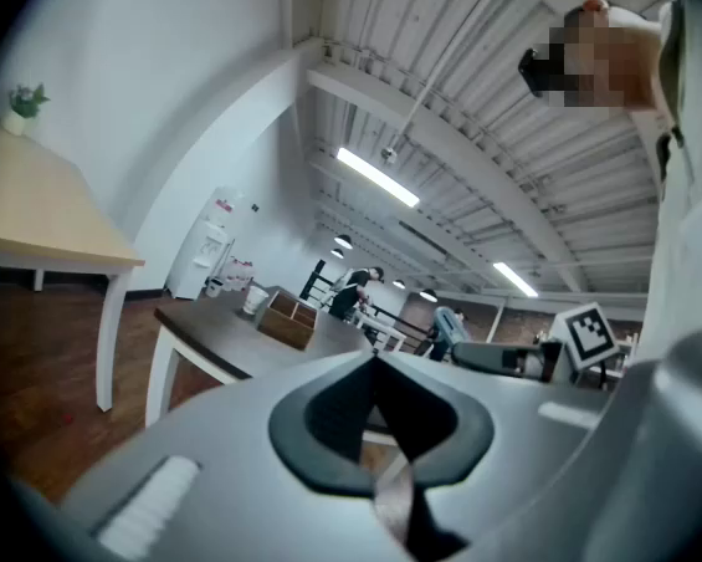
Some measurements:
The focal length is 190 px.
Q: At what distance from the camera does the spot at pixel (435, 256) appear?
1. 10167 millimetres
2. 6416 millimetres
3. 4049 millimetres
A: 3
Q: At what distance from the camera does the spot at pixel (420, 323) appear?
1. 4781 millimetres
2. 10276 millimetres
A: 1
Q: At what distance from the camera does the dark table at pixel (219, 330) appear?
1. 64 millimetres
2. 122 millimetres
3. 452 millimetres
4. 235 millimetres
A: 3
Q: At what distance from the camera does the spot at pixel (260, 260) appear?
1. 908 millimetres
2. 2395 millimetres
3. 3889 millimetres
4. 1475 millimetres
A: 3
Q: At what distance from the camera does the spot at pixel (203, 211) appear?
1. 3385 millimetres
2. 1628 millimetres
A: 2
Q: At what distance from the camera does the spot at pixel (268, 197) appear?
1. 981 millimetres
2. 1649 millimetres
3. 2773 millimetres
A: 3
